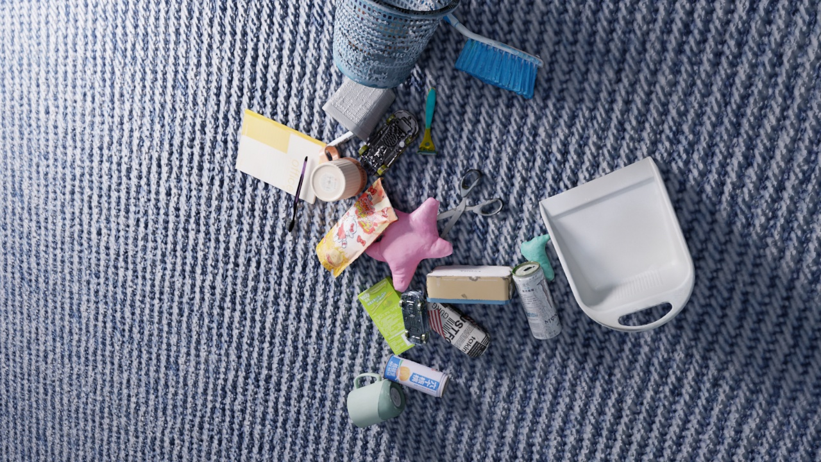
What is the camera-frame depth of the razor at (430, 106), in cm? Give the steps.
Edges: (430, 88), (430, 154)
Actual size across the view ≈ 13.1 cm
Size in the image = 154 - 88 = 66 px
Focal length ≈ 590 px
Depth = focal length · actual size / size in the image = 590 · 13.1 / 66 = 117.1 cm
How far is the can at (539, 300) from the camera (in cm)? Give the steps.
Edges: (524, 262), (551, 338)
Actual size across the view ≈ 15.5 cm
Size in the image = √((551 - 524)² + (338 - 262)²) = 81 px
Depth = focal length · actual size / size in the image = 590 · 15.5 / 81 = 112.9 cm
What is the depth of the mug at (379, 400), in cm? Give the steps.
Edges: (346, 401), (405, 401)
Actual size across the view ≈ 12.9 cm
Size in the image = 405 - 346 = 59 px
Depth = focal length · actual size / size in the image = 590 · 12.9 / 59 = 129.0 cm
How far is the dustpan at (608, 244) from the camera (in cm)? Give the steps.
Edges: (592, 179), (653, 329)
Actual size across the view ≈ 28.5 cm
Size in the image = √((653 - 592)² + (329 - 179)²) = 162 px
Depth = focal length · actual size / size in the image = 590 · 28.5 / 162 = 103.8 cm
